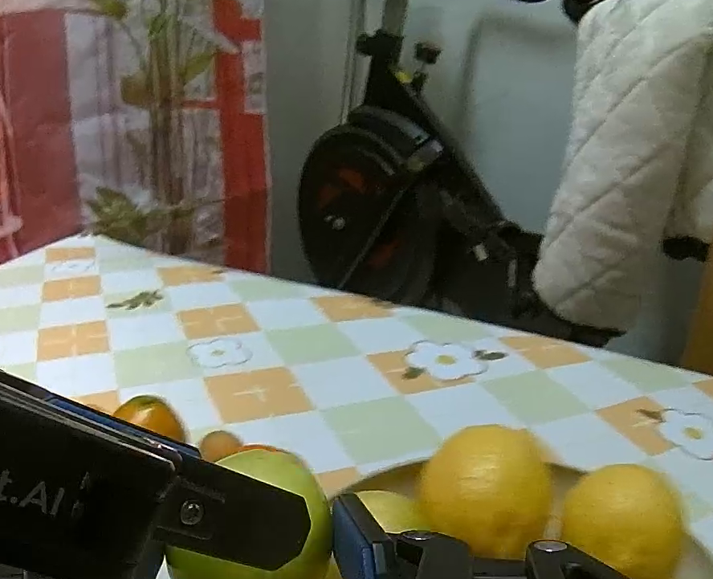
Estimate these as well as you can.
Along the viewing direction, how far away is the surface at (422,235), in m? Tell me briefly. The surface at (422,235) appears at a camera distance of 1.238 m.
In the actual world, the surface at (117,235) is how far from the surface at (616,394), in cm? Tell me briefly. Between the surface at (117,235) and the surface at (616,394), the distance is 89.6 cm.
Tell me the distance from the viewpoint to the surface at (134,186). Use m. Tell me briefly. In this image, the depth of the surface at (134,186) is roughly 1.014 m.
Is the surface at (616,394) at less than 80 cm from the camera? Yes
